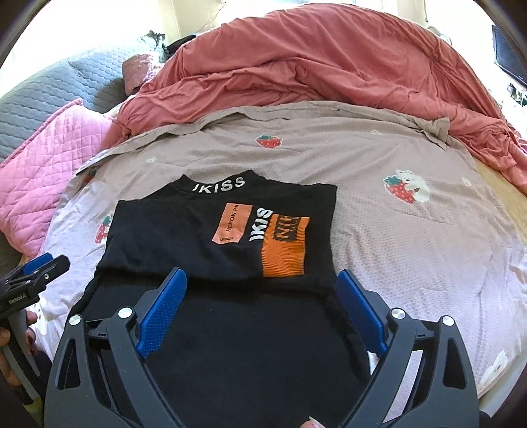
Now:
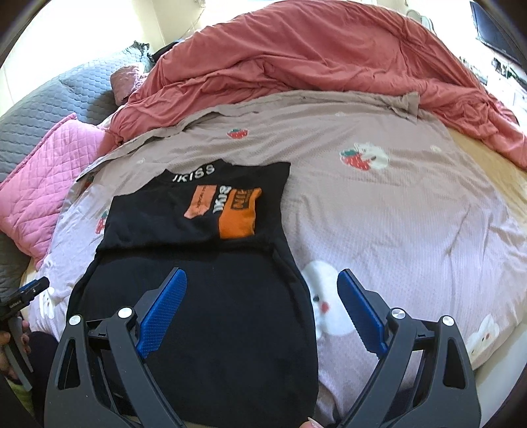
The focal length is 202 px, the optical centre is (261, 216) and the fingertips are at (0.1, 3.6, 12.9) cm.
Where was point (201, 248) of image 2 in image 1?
[238, 287]
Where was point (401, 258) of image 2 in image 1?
[444, 301]
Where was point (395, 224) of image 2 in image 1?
[440, 266]
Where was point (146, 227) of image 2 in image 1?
[162, 248]
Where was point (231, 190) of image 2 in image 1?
[272, 214]
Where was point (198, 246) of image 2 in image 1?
[234, 284]
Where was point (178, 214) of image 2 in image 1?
[204, 238]
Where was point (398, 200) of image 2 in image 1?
[441, 239]
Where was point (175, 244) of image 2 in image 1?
[204, 279]
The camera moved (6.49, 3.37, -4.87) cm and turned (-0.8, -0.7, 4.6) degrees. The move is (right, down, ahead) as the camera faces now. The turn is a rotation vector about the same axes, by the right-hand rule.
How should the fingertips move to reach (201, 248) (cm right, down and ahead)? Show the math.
In image 1: (238, 287)
Lens distortion: small
Without the rotation = (238, 287) rotated by (0.8, 0.7, -4.6) degrees = (246, 285)
Disparity in x = 246 - 201 = 45 px
Pixels from centre = 246 - 261 = -15 px
Depth = (focal length · move right - pixels from centre · move ahead) / disparity = (202 · 6.49 - (-15) · (-4.87)) / 45 = (1310.98 - 73.05) / 45 = 1237.93 / 45 = 27.5 cm
Right of the camera ≈ -8.5 cm
Down from the camera ≈ 4.6 cm
From the fingertips = (right, down, depth) - fingertips = (-8.5, 4.6, 27.5) - (0.1, 3.6, 12.9) = (-8.6, 1.0, 14.6) cm
Between the fingers? no
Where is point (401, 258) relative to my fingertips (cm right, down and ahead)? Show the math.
In image 1: (444, 301)
Lens distortion: too large to triangulate
Estimated depth ≈ 20.2 cm
Right of the camera ≈ 17.2 cm
Down from the camera ≈ 5.1 cm
From the fingertips = (right, down, depth) - fingertips = (17.2, 5.1, 20.2) - (0.1, 3.6, 12.9) = (17.1, 1.5, 7.3) cm
Between the fingers? no
